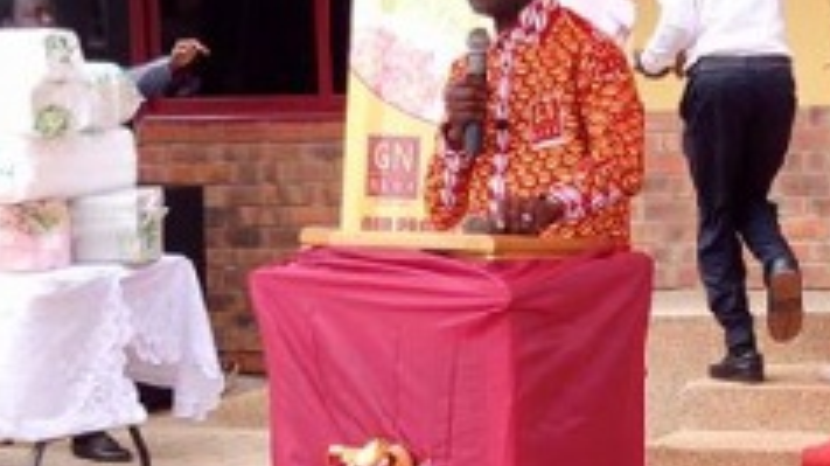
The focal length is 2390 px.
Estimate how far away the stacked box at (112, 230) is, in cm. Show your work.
Edges: (70, 211), (168, 211)
Actual size: about 32.4 cm
Size in pixels = 168 - 70 = 98 px
Distance from the camera = focal length * actual size / size in pixels = 2390 * 32.4 / 98 = 790.2 cm
